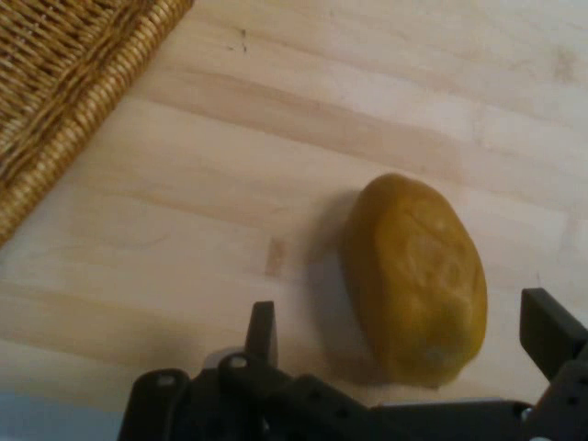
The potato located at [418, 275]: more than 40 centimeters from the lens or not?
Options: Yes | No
No
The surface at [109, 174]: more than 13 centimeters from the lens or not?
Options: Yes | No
Yes
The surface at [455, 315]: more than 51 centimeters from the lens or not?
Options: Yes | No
No
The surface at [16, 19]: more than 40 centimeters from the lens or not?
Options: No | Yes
No
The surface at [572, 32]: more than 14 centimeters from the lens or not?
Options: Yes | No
Yes
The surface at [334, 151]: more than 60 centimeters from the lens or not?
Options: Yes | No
No
